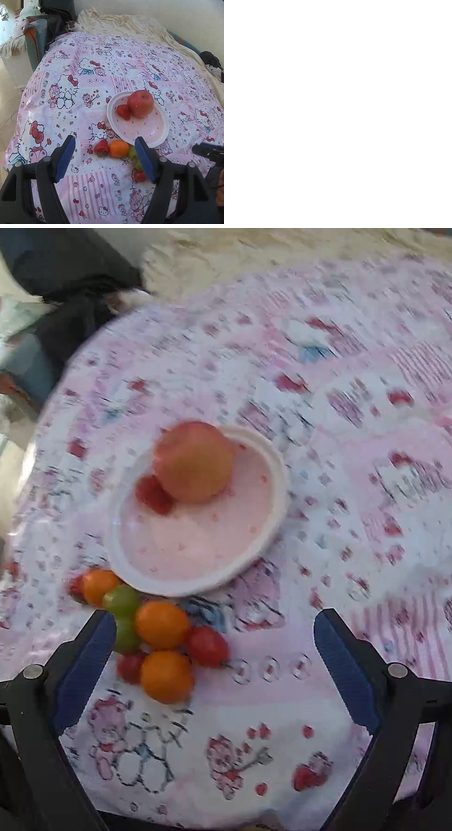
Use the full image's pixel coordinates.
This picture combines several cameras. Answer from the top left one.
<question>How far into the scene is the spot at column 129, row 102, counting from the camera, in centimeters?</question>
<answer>Maybe 31 centimeters.</answer>
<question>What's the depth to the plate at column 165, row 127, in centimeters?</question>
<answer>Maybe 30 centimeters.</answer>
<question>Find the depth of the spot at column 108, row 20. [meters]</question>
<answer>The depth is 0.98 meters.</answer>
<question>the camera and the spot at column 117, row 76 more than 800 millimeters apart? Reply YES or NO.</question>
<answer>NO</answer>
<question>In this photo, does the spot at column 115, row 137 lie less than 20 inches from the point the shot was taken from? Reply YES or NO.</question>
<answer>YES</answer>
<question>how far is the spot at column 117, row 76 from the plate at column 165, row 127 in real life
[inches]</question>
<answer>About 10 inches, straight-line.</answer>
